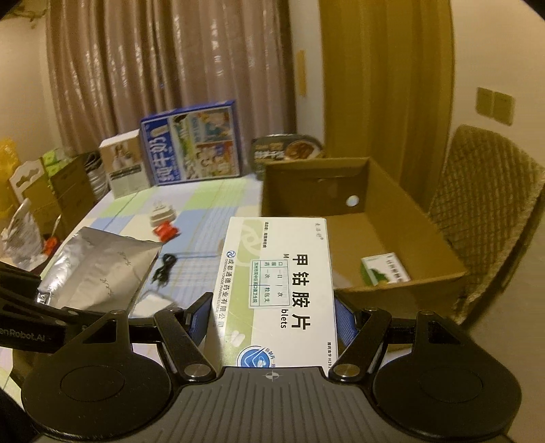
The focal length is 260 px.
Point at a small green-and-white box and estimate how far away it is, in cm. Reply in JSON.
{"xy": [385, 269], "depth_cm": 35.1}
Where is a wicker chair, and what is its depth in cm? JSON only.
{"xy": [487, 211], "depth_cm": 53.0}
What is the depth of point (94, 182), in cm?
135.1
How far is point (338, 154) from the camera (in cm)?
80.6
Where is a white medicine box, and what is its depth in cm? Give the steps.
Position in the image: (279, 290)
Endpoints: (214, 292), (333, 296)
Size in the image = √((333 − 214)² + (296 − 292)²) = 119 px
Real size ≈ 6.2 cm
Distance from the camera = focal length × real size ÷ size in the image = 260 × 6.2 ÷ 119 = 13.5 cm
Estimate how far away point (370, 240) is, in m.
0.461
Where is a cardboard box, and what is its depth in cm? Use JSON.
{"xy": [391, 234], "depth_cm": 40.1}
